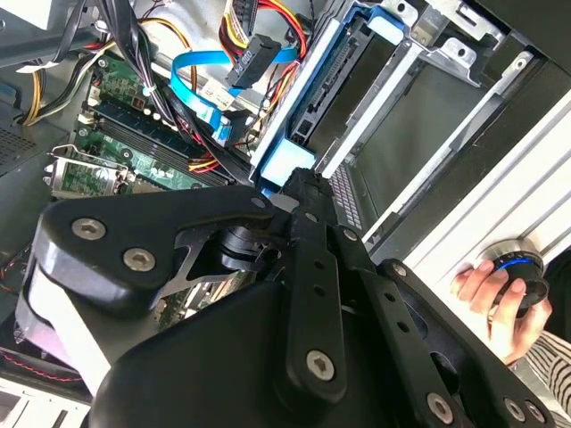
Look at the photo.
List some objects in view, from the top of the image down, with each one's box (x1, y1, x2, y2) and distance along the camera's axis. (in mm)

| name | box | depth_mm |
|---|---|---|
| blue ribbon cable | [170, 47, 298, 131] | 159 |
| green circuit board | [95, 55, 153, 111] | 314 |
| green circuit board | [64, 130, 204, 195] | 342 |
| green circuit board | [62, 163, 106, 196] | 366 |

